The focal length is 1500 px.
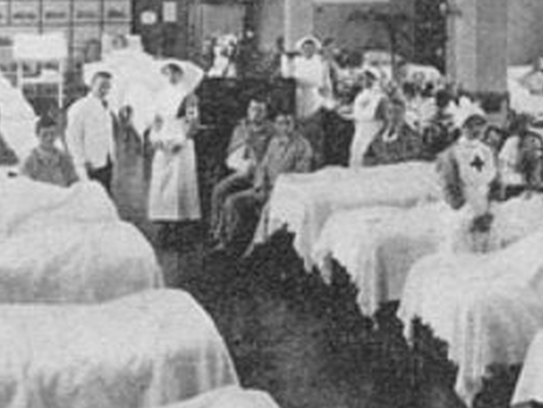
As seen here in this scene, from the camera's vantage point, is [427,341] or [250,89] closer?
[427,341]

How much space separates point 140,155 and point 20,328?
10985mm

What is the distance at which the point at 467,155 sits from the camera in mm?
9036

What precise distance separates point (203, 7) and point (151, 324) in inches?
707

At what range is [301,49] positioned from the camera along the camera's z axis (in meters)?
16.3

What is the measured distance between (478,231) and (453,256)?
449mm

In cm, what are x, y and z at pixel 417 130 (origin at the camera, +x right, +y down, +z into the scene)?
(118, -60, 1216)

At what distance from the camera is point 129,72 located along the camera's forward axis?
18625 mm

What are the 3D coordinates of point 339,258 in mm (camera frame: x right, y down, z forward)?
(414, 335, 9235)

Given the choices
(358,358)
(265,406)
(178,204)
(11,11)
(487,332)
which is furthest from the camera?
(11,11)

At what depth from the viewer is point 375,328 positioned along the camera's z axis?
354 inches

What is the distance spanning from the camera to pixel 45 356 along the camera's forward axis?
6332 millimetres

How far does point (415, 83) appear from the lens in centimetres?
1447

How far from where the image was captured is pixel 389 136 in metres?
11.9

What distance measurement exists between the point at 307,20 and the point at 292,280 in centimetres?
826

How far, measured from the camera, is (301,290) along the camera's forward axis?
10236mm

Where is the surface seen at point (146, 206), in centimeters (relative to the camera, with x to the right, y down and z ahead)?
(-113, 2, 1412)

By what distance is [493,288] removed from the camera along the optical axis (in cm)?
703

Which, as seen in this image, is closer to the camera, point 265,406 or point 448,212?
point 265,406

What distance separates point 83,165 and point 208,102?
160cm

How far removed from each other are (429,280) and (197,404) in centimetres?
239

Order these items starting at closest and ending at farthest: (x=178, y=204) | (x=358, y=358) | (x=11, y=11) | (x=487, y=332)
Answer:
(x=487, y=332), (x=358, y=358), (x=178, y=204), (x=11, y=11)
